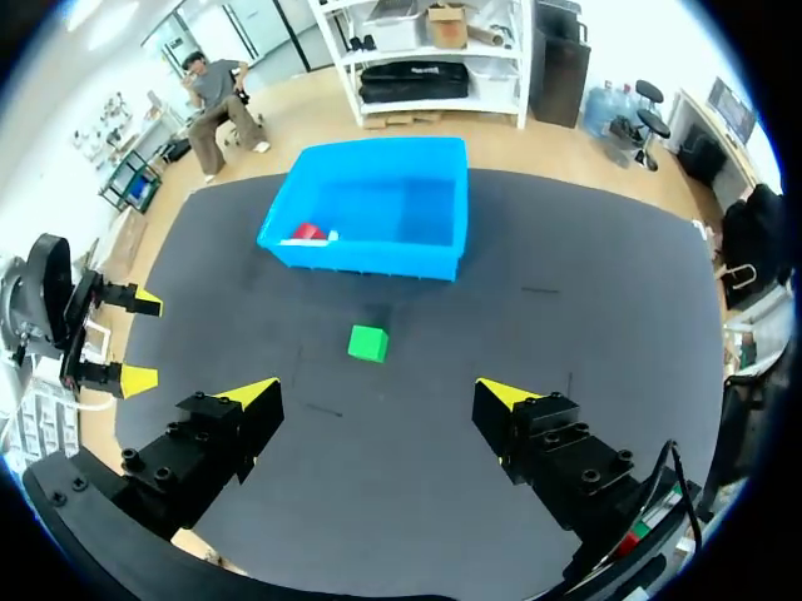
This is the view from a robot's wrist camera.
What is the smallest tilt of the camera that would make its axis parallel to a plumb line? 22 deg
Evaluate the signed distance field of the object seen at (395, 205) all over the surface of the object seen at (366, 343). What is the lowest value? 6.1 cm
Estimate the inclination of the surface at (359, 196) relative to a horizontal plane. 2 deg
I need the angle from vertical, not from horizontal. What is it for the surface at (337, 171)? 6 deg
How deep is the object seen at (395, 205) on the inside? 6.9 cm
